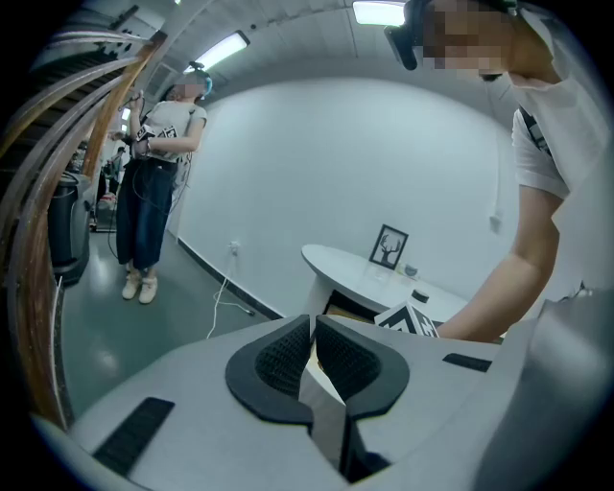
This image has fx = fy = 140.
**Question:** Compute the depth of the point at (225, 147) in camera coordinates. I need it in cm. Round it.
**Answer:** 123

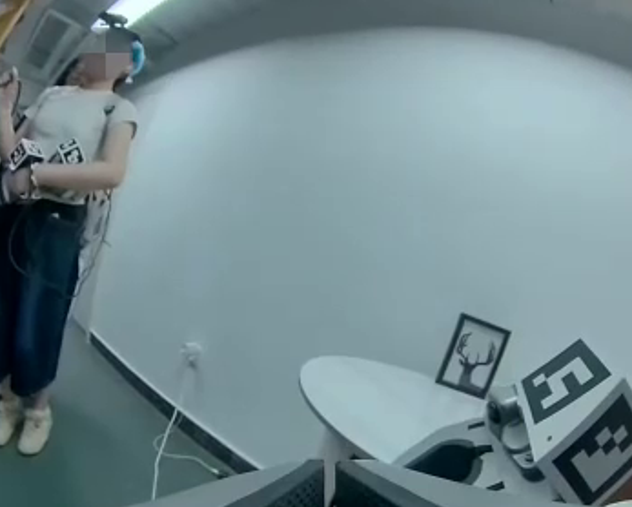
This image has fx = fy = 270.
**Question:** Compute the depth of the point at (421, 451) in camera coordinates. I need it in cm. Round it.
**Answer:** 18

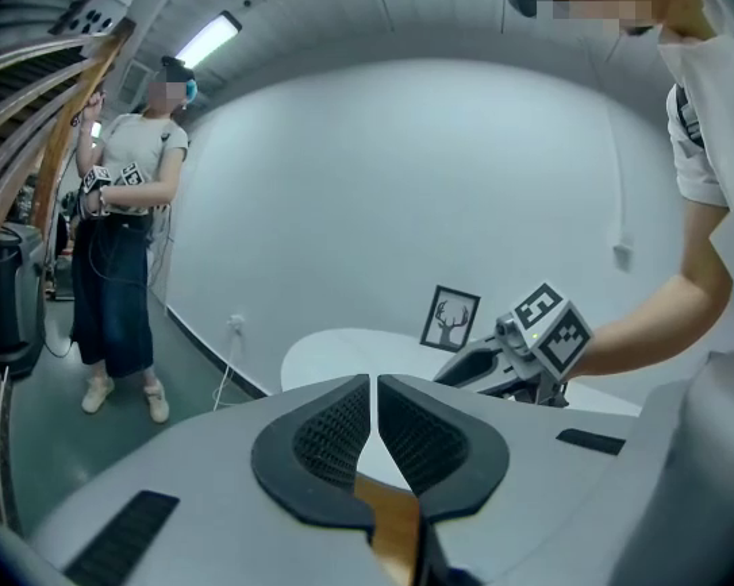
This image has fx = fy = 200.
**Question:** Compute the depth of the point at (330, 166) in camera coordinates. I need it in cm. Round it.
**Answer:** 89

